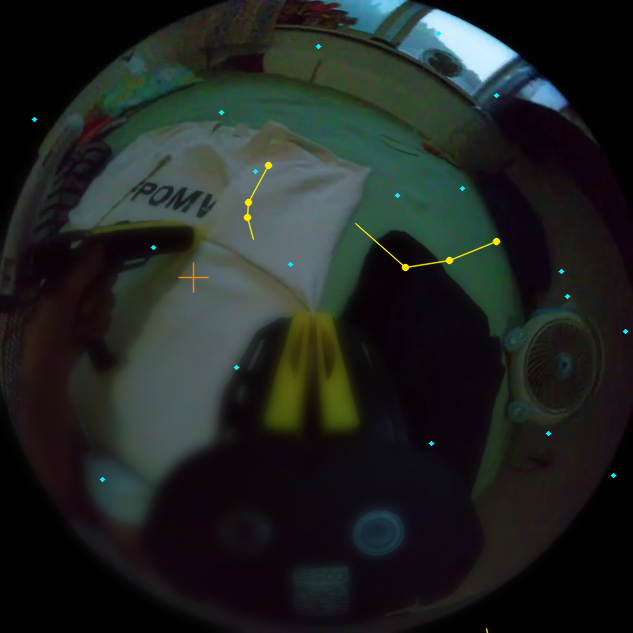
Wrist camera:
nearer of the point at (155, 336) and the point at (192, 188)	point at (155, 336)
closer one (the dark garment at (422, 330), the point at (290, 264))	dark garment at (422, 330)
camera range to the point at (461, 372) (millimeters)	141
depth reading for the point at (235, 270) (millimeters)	168
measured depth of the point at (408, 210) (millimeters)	293
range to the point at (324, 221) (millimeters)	203
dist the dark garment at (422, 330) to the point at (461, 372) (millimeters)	64
